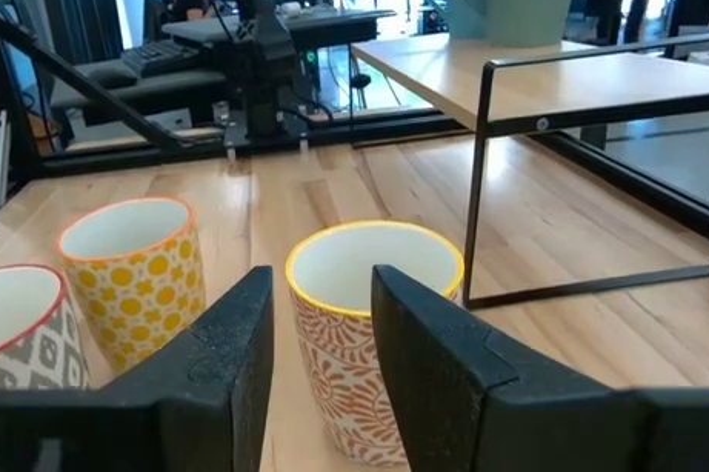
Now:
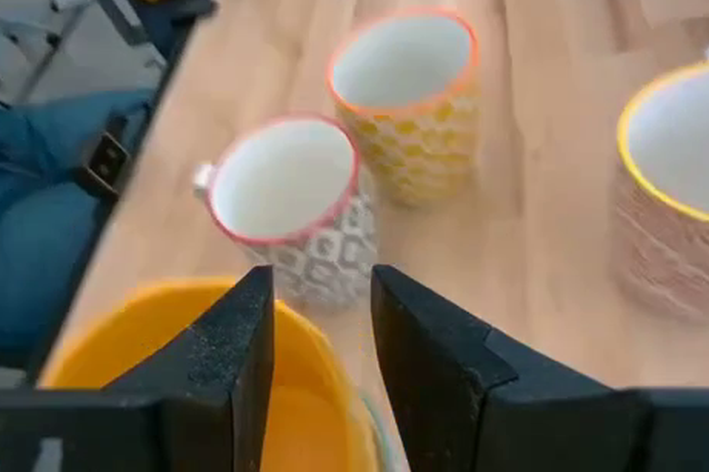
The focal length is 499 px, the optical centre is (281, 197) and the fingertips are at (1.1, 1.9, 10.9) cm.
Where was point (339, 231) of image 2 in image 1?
[26, 365]
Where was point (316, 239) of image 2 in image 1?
out of view
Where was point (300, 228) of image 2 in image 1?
out of view
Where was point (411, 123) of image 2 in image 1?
[126, 272]
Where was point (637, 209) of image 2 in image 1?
[303, 322]
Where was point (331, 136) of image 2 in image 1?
[42, 276]
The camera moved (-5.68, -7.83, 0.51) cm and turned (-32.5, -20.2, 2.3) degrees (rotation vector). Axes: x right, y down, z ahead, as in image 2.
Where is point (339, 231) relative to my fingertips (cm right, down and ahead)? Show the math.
Match in image 1: (26, 365)
Lens distortion: small
With the camera's turn undone = (26, 365) rotated by (32.5, 20.2, -2.3) degrees = (228, 74)
Shift in y = 74 − 231 = -157 px
Pixels from centre = 74 − 197 = -123 px
Depth = (focal length × move down − pixels from centre × move ahead) ÷ shift = (499 × (-7.83) − (-123) × 0.51) ÷ (-157) = (-3907.17 − (-62.73)) ÷ (-157) = -3844.44 ÷ (-157) = 24.5 cm
Right of the camera = (x − centre x) × depth ÷ focal length = (339 − 281) × 24.5 ÷ 499 = 2.8 cm
Down from the camera = (y − centre y) × depth ÷ focal length = (231 − 197) × 24.5 ÷ 499 = 1.7 cm
From the fingertips = (right, down, depth) − fingertips = (2.8, 1.7, 24.5) − (1.1, 1.9, 10.9) = (1.7, -0.2, 13.6) cm
Between the fingers? no
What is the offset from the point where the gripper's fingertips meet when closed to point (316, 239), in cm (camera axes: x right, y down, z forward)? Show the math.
Match in image 1: out of view, so can't triangulate
Depth by eye ≈ 24.3 cm
Right of the camera = (x − centre x) × depth ÷ focal length = (316 − 281) × 24.3 ÷ 499 = 1.7 cm
Down from the camera = (y − centre y) × depth ÷ focal length = (239 − 197) × 24.3 ÷ 499 = 2.0 cm
From the fingertips = (right, down, depth) − fingertips = (1.7, 2.0, 24.3) − (1.1, 1.9, 10.9) = (0.6, 0.1, 13.4) cm
Between the fingers? no
